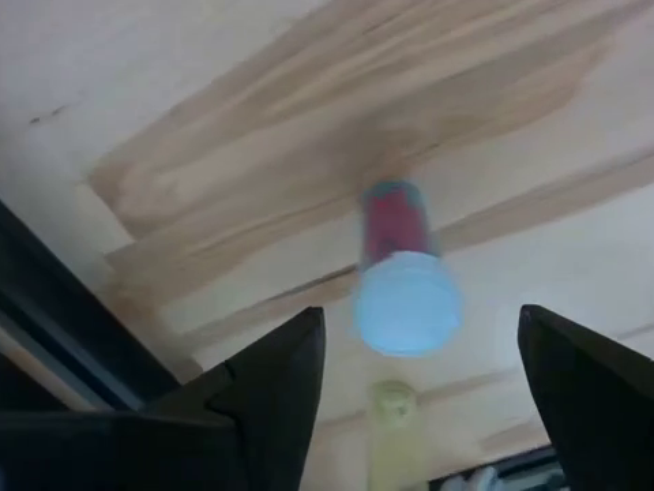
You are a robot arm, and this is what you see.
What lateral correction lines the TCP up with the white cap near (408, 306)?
Left 4 millimeters.
